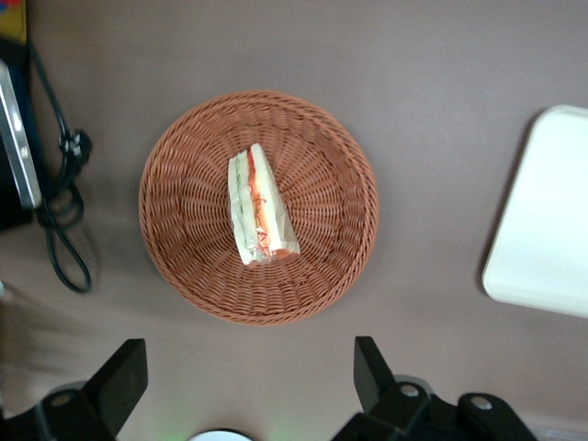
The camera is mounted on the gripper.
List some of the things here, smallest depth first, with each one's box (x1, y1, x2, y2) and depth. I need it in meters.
wrapped sandwich: [228, 143, 300, 266], 0.377 m
brown wicker basket: [140, 91, 379, 325], 0.463 m
white plastic tray: [482, 106, 588, 317], 0.493 m

